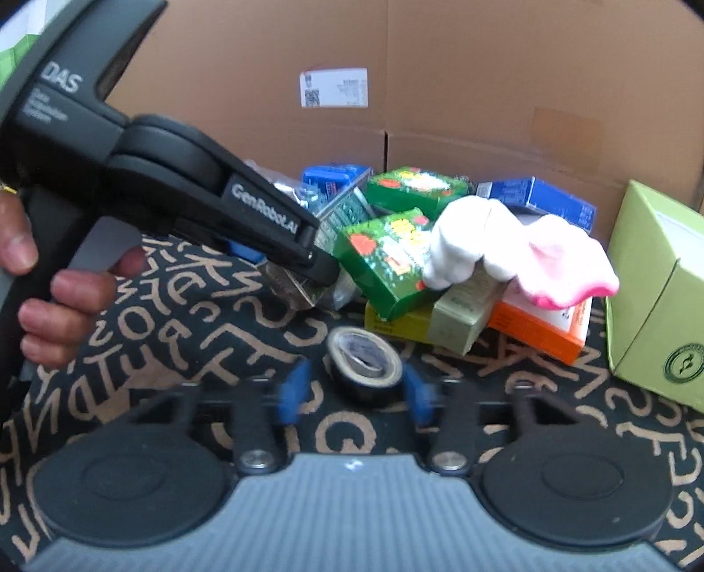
### Point to a black tape roll. Answer "none" if you can't see it.
column 364, row 368

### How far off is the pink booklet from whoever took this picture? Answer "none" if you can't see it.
none

